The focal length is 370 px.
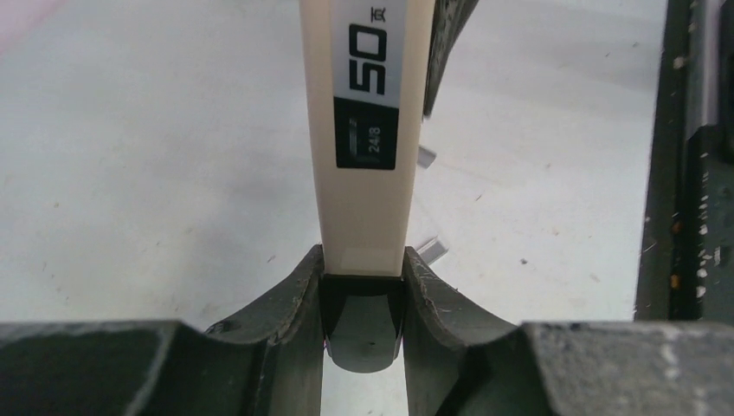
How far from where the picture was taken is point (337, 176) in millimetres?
86

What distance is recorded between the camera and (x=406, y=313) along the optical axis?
112mm

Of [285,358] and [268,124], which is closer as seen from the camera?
[285,358]

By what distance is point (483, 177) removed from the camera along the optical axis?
11.62 inches

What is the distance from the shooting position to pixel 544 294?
0.246 metres

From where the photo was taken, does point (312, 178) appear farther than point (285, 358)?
Yes

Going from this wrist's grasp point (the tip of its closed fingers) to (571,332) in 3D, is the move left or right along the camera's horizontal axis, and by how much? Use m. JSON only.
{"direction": "right", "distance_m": 0.020}

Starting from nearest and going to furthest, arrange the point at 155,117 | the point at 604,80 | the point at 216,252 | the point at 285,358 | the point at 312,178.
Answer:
the point at 285,358 → the point at 216,252 → the point at 312,178 → the point at 604,80 → the point at 155,117

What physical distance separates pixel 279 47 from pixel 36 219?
27.8 cm

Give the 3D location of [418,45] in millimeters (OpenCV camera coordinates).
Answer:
(9, -30, 67)

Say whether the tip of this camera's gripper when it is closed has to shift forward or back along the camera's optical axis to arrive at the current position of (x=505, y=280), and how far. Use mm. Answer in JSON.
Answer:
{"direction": "forward", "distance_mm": 104}

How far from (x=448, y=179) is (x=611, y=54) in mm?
210

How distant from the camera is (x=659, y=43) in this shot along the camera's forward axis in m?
0.347

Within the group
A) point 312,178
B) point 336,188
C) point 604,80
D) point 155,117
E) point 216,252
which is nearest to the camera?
point 336,188

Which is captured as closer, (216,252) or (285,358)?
(285,358)

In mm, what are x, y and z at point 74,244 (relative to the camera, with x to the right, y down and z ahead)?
(-243, 29, 305)

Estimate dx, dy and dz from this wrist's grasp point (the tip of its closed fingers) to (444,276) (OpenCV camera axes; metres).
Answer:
(0.054, 0.029, 0.110)

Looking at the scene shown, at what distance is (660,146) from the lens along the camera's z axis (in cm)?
30.3

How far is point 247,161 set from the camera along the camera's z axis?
12.92 inches

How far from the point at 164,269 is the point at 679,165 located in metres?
0.413

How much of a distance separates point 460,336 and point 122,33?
54.8 cm

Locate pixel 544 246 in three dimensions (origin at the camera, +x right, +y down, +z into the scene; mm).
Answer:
(124, 26, 262)

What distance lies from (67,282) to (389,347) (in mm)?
293

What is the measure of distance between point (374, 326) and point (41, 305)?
0.300m

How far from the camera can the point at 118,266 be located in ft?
0.951

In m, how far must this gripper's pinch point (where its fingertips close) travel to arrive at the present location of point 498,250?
0.148

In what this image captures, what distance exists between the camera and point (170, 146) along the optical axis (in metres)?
0.346
